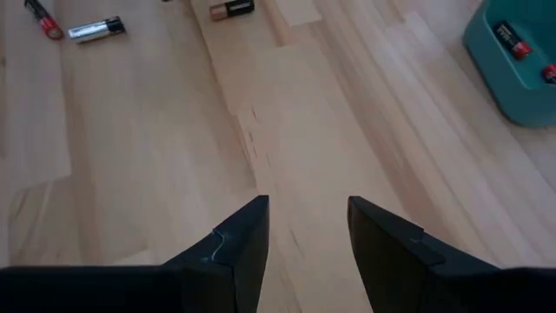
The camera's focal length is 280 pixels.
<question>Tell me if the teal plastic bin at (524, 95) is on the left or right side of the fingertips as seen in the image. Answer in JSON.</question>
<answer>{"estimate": "right"}</answer>
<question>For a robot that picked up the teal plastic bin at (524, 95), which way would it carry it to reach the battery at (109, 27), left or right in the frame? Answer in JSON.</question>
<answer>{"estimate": "left"}</answer>
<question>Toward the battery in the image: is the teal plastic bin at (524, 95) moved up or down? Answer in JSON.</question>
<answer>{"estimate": "up"}</answer>
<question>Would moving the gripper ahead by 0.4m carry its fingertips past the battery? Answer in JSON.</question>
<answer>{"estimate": true}</answer>
